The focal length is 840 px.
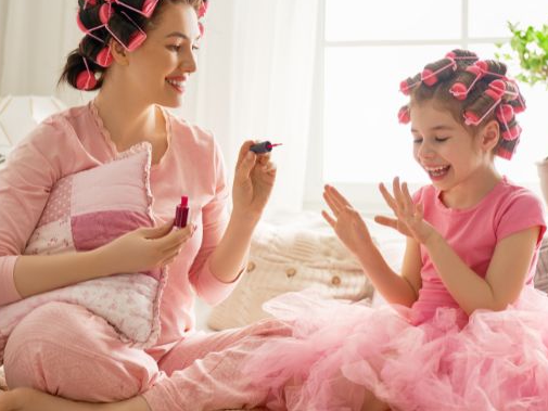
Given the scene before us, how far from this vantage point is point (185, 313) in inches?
64.1

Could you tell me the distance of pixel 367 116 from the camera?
2871 mm

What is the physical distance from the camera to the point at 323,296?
2052mm

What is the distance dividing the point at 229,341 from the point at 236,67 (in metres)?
1.34

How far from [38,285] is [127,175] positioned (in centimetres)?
24

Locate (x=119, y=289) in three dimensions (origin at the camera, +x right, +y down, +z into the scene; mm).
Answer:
(-252, 137, 1362)

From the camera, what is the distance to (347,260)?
212cm

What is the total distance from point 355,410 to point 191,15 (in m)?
0.78

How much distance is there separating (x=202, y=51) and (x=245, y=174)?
1220 millimetres

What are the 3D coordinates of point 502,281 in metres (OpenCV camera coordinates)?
(0.39, 0.13, 1.43)

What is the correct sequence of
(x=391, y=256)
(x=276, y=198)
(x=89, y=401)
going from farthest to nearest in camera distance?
(x=276, y=198), (x=391, y=256), (x=89, y=401)

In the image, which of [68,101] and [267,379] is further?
[68,101]

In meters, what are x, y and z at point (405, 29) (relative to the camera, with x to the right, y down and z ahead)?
(0.45, -0.60, 2.86)

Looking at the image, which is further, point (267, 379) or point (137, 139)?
point (137, 139)

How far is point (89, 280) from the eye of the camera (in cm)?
137

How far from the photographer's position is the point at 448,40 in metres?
2.79

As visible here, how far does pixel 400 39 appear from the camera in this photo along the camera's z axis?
2.84 metres

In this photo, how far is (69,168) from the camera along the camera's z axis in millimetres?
1489

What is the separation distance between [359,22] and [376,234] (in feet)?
3.21

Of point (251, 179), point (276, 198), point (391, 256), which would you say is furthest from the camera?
point (276, 198)

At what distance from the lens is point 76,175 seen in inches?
57.6

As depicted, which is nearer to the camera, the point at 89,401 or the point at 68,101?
the point at 89,401

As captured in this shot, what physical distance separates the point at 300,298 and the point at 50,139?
0.56m
